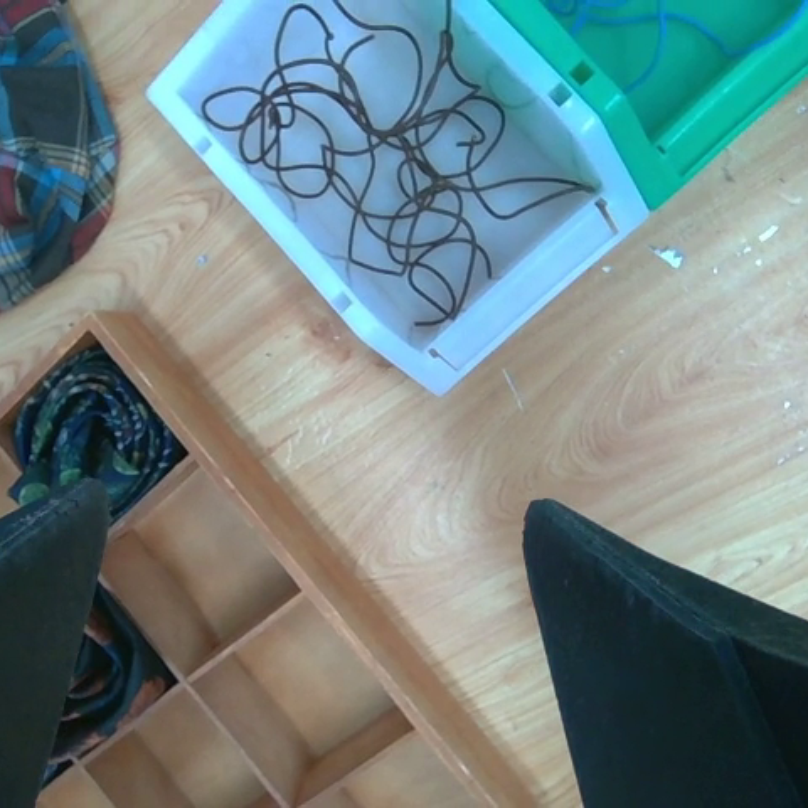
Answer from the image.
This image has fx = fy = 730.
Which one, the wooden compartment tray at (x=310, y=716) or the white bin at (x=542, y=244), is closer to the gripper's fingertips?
white bin
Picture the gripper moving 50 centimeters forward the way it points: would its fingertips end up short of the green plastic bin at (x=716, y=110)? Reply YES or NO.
NO
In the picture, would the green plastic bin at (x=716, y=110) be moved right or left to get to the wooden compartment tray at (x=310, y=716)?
left
